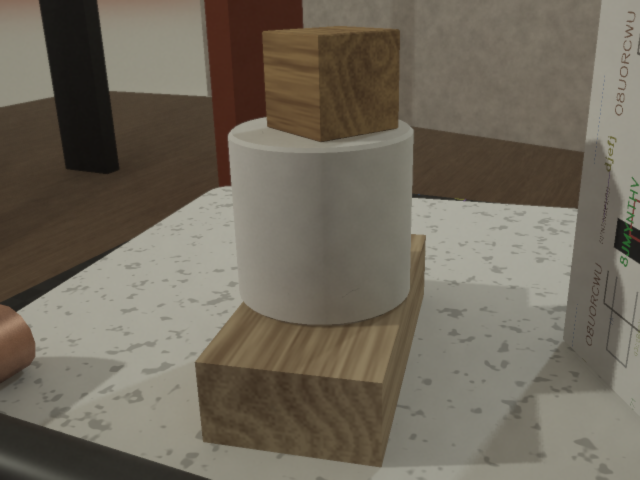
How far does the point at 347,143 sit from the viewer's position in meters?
0.21

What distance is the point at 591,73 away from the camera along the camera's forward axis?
10.768 feet

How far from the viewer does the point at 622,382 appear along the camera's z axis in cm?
23.1

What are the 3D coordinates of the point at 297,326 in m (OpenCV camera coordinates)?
(-0.007, 0.029, 0.226)

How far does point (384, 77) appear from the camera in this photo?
8.60 inches

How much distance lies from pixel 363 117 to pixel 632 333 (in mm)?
113

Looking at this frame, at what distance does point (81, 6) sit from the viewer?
9.740 feet

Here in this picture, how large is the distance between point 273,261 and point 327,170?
36 millimetres

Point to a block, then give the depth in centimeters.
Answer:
(332, 81), 20.7 centimeters

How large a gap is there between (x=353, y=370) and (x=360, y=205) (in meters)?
0.05

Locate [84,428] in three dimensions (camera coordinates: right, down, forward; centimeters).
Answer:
(-7.8, 6.2, 22.5)

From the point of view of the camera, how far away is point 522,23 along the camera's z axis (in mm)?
3457

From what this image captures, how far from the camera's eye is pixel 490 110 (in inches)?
146.40

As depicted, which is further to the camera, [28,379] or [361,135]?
[28,379]

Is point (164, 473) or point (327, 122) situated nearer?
point (164, 473)

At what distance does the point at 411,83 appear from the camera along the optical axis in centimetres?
403.8

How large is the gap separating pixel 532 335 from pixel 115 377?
165 millimetres

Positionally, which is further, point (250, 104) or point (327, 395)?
point (250, 104)
